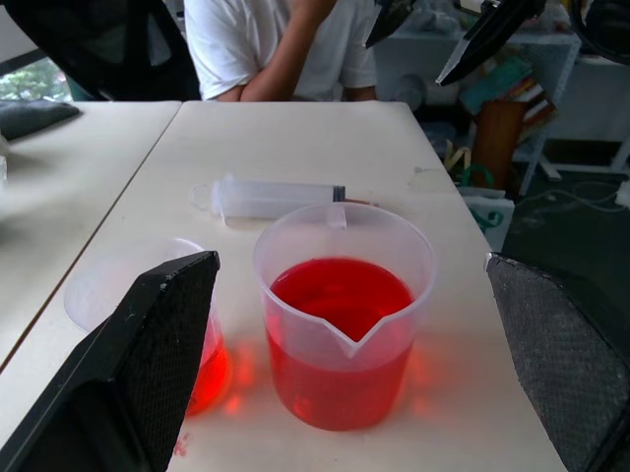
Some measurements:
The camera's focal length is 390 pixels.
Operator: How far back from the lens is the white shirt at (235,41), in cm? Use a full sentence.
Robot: Along the camera's viewing axis, the white shirt at (235,41) is 81.0 cm out.
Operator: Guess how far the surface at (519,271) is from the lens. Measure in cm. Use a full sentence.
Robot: The distance between the lens and the surface at (519,271) is 8.6 cm.
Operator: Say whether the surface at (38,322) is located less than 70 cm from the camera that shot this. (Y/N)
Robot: Y.
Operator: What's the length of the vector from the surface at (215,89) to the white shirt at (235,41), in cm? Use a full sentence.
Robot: The Euclidean distance from the surface at (215,89) to the white shirt at (235,41) measures 11.0 cm.
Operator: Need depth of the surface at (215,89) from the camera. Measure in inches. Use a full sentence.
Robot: From the lens, the surface at (215,89) is about 33.5 in away.
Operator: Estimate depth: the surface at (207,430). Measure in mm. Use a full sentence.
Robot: The surface at (207,430) is at a depth of 220 mm.
